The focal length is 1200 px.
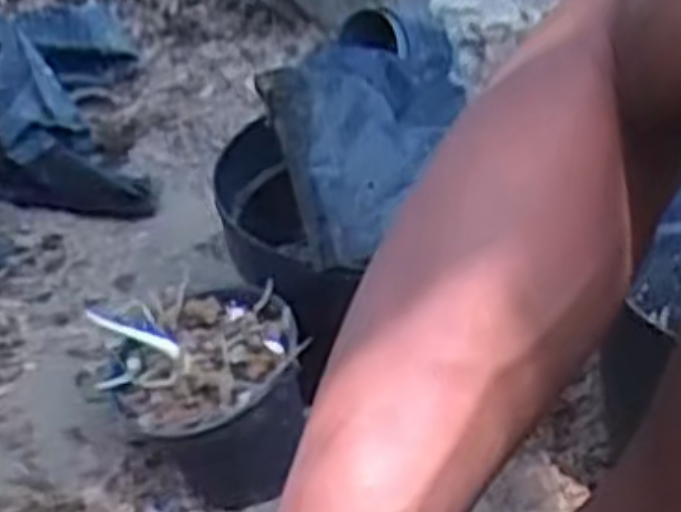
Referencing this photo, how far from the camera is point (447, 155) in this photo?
403 mm

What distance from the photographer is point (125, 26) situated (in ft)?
4.612

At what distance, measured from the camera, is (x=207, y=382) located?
73.3 cm

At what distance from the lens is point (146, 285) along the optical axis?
945 millimetres

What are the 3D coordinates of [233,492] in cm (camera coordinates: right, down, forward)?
(-6.7, 14.8, 76.3)

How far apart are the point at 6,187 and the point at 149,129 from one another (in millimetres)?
194

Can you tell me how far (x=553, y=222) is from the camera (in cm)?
38.7

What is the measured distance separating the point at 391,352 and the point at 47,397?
1.651 ft

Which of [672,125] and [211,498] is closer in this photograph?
[672,125]

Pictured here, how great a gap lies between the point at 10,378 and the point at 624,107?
577mm

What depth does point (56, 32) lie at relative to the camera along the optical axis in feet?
4.340

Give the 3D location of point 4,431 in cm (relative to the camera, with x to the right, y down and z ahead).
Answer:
(-22.4, 11.7, 80.3)

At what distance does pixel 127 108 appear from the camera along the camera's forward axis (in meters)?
1.280

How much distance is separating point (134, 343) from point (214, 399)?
72 mm

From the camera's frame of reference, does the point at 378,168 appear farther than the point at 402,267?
Yes

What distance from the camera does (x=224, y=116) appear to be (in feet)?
4.176

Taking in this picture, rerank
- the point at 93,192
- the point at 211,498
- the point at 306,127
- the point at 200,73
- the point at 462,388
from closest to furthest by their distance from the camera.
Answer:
1. the point at 462,388
2. the point at 306,127
3. the point at 211,498
4. the point at 93,192
5. the point at 200,73

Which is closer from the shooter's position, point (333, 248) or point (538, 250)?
point (538, 250)

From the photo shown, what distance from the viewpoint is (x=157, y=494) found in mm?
772

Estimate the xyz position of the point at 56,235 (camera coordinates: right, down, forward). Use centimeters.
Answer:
(-24.9, -1.8, 104.9)

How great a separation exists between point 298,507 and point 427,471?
41 mm

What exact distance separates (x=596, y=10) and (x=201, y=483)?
0.475 meters

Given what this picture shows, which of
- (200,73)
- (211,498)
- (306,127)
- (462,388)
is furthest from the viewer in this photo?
(200,73)
